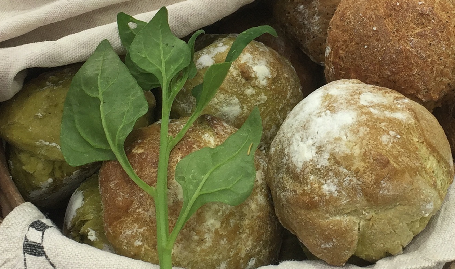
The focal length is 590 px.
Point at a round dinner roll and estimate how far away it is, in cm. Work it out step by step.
Pixel: (245, 87)
Edges: (187, 81), (302, 93)
Size in the image = √((302 - 187)² + (93 - 81)²) = 116 px
Real size ≈ 6.9 cm
Depth = focal length × real size / size in the image = 590 × 6.9 / 116 = 35.1 cm
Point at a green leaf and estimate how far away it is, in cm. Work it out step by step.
Pixel: (100, 109)
Edges: (82, 164), (112, 48)
Size in the image = √((112 - 82)² + (164 - 48)²) = 120 px
Real size ≈ 6.2 cm
Depth = focal length × real size / size in the image = 590 × 6.2 / 120 = 30.5 cm
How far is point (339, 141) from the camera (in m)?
0.285
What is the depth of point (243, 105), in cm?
34.7
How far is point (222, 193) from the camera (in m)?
0.284
